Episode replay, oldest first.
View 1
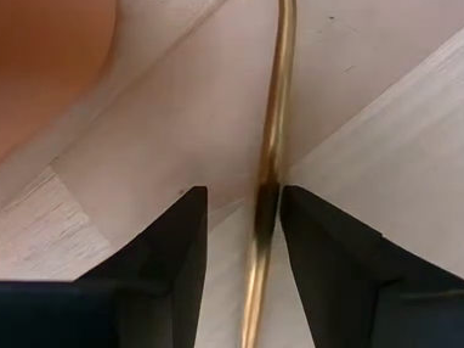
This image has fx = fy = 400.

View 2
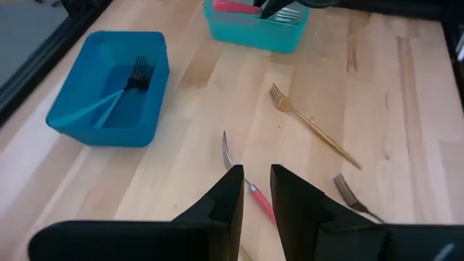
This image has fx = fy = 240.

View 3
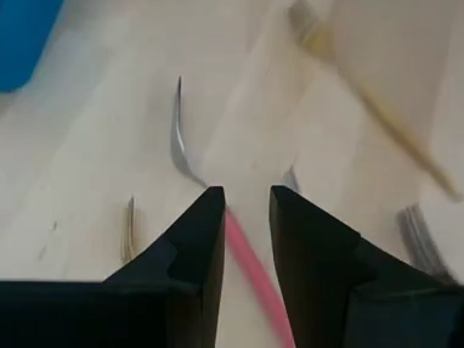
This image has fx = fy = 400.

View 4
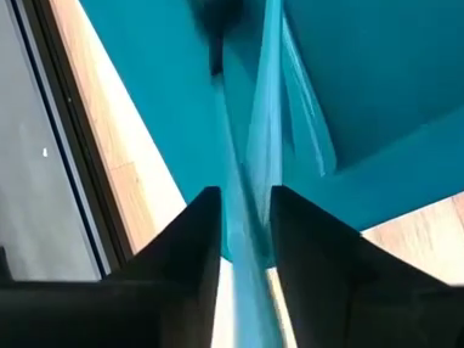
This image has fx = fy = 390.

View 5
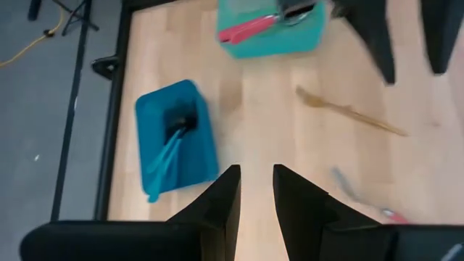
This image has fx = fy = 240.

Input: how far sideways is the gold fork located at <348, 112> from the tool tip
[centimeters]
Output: right by 17.8 cm
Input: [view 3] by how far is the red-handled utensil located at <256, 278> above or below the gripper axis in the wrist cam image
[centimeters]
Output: down by 9.9 cm
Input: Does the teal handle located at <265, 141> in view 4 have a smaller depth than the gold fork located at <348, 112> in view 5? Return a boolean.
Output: true
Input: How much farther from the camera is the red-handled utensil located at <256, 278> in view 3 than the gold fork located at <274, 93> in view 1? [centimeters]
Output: 12.0 cm
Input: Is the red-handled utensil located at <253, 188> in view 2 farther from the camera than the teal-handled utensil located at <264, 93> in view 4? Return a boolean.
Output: true
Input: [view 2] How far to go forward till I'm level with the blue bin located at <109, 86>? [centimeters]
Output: 31.4 cm
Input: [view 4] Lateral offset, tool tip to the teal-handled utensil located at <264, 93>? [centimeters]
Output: right by 0.7 cm
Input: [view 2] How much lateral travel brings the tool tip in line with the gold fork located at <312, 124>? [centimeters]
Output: right by 11.0 cm
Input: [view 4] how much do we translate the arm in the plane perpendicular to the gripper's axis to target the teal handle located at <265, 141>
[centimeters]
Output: right by 0.7 cm; up by 1.3 cm
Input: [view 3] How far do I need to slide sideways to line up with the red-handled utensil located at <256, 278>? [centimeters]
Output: right by 1.7 cm
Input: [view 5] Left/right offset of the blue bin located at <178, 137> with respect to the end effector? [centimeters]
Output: left by 11.7 cm
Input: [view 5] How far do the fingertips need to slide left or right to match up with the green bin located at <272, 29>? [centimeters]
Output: right by 5.5 cm
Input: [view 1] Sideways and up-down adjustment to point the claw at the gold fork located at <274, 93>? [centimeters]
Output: right by 0.7 cm; up by 3.0 cm
